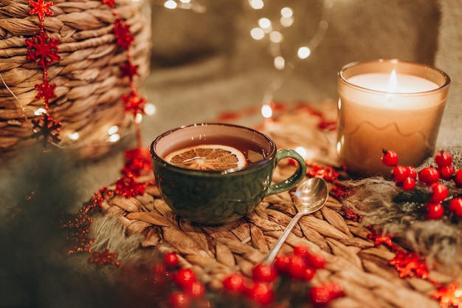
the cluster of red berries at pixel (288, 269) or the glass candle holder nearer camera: The cluster of red berries
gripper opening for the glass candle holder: 10.2 centimeters
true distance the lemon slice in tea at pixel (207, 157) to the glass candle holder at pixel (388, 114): 15.2 centimeters
